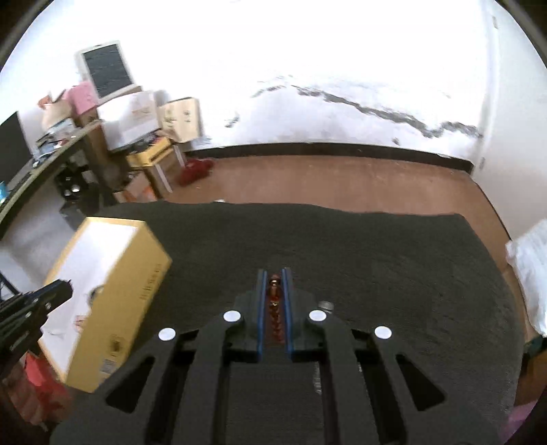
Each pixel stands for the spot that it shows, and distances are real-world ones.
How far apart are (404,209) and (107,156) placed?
1.94 meters

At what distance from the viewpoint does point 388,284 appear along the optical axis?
0.28 metres

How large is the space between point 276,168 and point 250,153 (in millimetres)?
312

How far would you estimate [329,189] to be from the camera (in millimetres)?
1199

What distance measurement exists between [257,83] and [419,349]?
1.54m

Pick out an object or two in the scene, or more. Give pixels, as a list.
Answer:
- bracelet [274,308]

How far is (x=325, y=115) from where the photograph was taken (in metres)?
1.27

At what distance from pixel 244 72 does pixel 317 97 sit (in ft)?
1.74

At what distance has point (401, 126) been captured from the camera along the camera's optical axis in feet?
3.82

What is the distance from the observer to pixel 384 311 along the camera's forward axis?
0.25 meters

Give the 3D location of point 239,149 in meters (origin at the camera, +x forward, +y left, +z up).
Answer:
(1.599, 0.288, 0.601)

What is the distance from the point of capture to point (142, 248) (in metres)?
0.30

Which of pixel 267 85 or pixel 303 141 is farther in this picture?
pixel 303 141

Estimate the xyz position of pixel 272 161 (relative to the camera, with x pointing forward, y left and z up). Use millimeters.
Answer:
(1516, 14, 469)

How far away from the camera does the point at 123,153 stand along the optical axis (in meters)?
1.02

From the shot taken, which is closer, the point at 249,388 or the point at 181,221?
the point at 249,388

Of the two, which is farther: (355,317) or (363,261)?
(363,261)

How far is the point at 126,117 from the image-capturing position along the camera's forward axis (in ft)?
3.25
